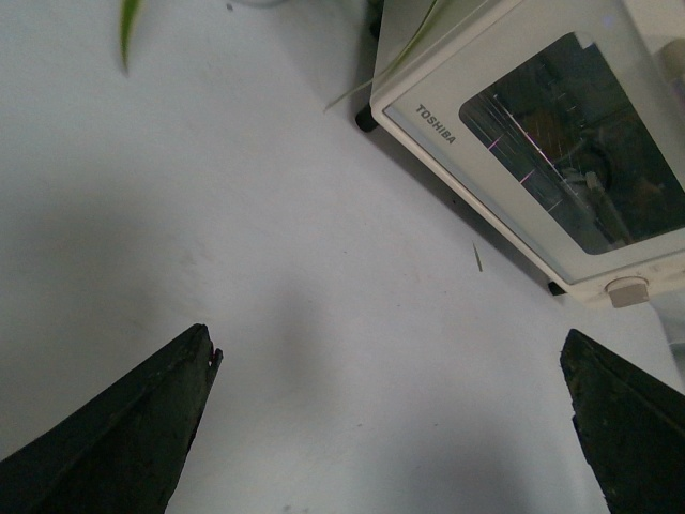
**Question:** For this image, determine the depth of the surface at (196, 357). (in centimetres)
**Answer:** 9.1

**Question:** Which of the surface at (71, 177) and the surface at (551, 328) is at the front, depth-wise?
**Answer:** surface at (71, 177)

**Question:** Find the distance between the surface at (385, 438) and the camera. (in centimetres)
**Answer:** 23.4

